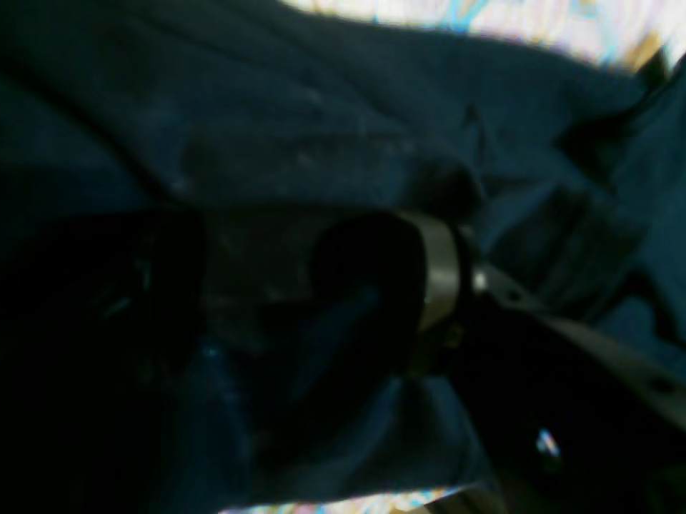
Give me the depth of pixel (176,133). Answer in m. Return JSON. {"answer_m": 0.102}
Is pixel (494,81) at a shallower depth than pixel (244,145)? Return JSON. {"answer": false}
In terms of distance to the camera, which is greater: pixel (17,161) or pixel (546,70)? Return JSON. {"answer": "pixel (546,70)"}
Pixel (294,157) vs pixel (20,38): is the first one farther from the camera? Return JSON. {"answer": true}
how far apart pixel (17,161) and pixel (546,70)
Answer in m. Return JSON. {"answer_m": 0.184}
